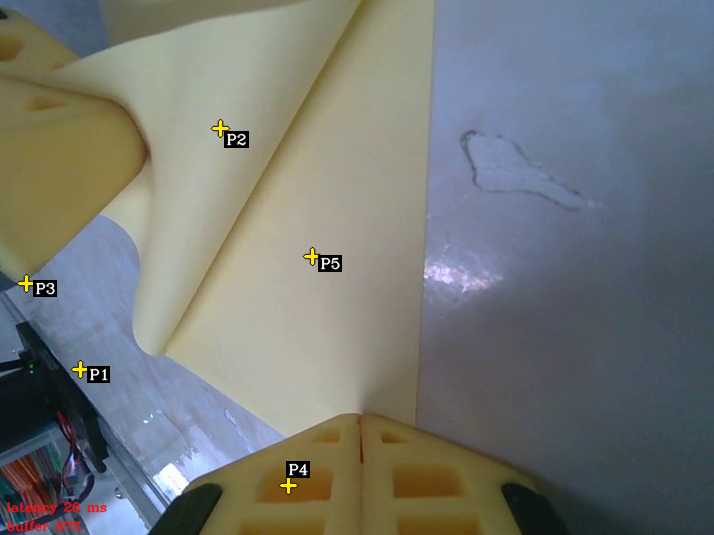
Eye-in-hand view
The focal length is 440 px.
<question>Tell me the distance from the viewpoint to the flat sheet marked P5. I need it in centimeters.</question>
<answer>8.6</answer>
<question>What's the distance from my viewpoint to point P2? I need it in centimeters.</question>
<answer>7.6</answer>
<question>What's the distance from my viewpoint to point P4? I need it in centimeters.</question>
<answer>7.2</answer>
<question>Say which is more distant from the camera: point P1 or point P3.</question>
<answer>point P3</answer>
